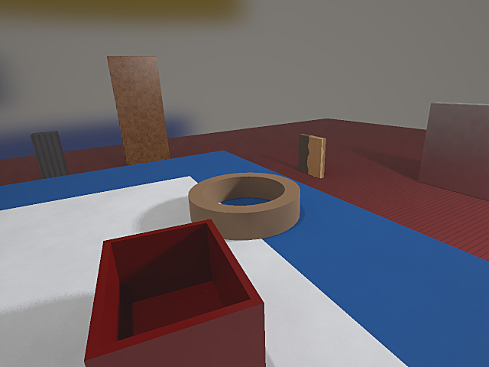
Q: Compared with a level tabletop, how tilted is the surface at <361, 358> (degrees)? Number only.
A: 0
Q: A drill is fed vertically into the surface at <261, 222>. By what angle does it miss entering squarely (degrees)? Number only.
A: 90
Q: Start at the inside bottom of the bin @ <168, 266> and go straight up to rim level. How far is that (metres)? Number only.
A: 0.040
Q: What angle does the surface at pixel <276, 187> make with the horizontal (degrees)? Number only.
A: 90
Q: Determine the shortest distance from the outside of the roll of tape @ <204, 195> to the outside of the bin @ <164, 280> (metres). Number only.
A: 0.049
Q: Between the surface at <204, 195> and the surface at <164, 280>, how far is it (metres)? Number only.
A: 0.116
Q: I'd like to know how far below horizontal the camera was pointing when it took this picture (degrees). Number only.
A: 19
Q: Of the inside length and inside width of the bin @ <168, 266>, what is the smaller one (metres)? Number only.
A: 0.050
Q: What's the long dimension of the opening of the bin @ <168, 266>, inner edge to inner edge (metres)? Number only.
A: 0.067
